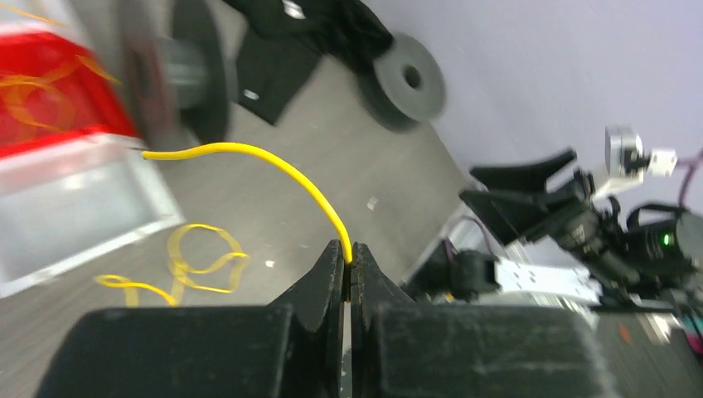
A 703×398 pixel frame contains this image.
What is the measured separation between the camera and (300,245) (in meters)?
0.583

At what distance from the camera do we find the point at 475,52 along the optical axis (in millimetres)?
740

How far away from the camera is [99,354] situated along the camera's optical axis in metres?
0.031

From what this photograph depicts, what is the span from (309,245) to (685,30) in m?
0.663

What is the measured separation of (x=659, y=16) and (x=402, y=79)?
1.347 ft

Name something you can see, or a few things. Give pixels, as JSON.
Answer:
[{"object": "cable", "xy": [274, 162]}]

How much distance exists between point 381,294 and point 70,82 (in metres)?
0.537

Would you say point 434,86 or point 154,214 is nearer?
point 154,214

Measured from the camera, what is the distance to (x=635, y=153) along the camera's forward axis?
340 millimetres

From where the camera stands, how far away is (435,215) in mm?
784

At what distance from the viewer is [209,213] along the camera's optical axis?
1.678 feet

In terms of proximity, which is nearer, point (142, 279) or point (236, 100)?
point (142, 279)

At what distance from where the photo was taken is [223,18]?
0.594 meters

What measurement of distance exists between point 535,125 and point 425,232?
32.1 cm

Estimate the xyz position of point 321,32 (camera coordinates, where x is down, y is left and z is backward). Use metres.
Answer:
(-0.323, 0.058, -0.684)

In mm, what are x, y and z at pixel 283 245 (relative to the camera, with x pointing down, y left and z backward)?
(69, 107, -566)

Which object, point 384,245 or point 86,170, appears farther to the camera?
point 384,245

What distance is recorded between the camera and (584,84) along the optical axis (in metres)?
0.651
